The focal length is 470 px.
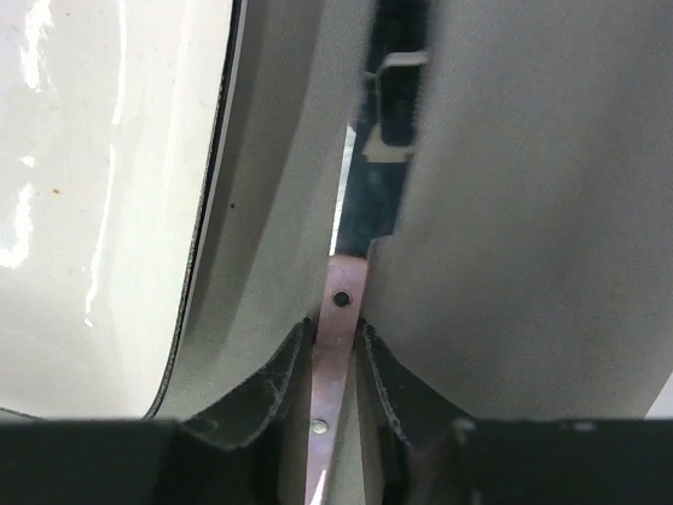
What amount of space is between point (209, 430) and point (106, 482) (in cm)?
3.9

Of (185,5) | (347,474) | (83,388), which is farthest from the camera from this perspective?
(347,474)

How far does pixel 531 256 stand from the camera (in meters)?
0.133

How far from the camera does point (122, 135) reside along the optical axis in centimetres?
12.6

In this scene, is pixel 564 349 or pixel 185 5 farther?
pixel 564 349

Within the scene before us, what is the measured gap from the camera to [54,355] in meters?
0.140

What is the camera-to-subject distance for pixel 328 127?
0.129 m

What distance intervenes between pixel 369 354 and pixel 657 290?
9.0cm

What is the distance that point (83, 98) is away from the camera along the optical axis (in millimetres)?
124

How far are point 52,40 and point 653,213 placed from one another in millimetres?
164

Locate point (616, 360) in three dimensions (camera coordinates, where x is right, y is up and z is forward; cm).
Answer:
(8.7, -3.3, 14.3)

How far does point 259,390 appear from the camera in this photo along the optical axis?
0.090m

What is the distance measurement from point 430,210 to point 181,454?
0.109m

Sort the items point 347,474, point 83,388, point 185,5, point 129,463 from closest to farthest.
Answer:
point 129,463 < point 185,5 < point 83,388 < point 347,474

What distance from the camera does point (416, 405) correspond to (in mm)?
81

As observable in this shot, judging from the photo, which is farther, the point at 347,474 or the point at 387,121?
the point at 347,474

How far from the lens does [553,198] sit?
0.127m

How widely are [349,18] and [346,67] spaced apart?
1.1cm

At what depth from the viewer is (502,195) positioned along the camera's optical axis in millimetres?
128

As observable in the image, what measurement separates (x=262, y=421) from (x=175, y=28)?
0.096 m

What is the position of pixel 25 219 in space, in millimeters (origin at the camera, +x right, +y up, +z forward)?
(-92, 10, 140)

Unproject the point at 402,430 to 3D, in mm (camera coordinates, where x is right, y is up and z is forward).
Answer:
(10, -26, 68)

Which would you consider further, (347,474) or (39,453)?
(347,474)
